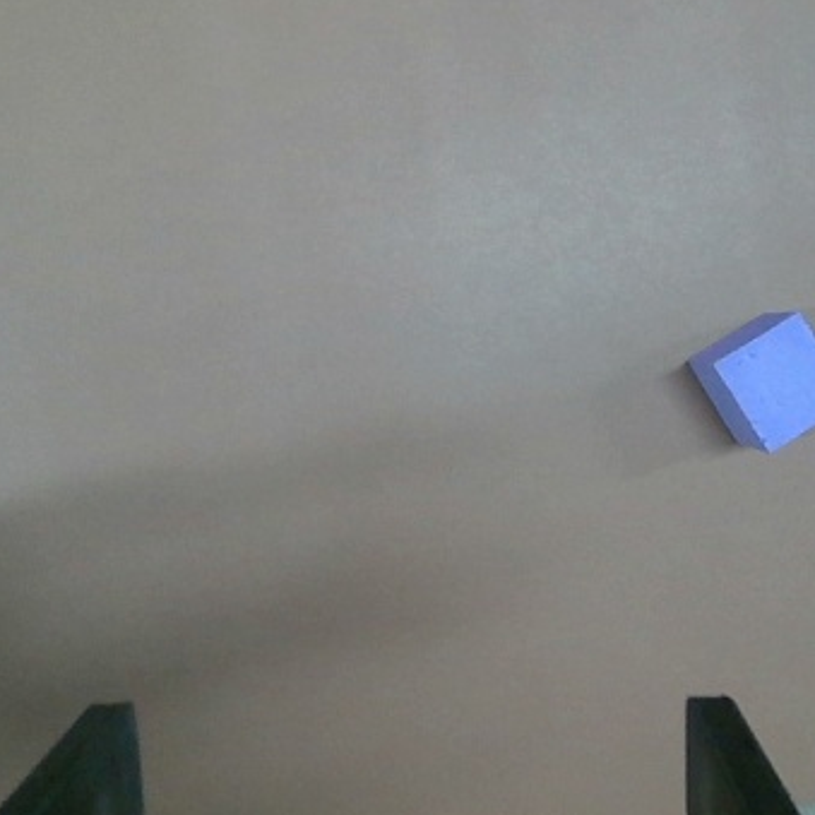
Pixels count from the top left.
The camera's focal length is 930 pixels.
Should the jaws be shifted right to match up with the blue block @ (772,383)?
yes
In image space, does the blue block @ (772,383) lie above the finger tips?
Yes.
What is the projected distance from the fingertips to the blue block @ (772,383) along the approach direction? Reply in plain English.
Looking down the gripper's axis, the fingertips are behind the blue block @ (772,383) by 37 centimetres.
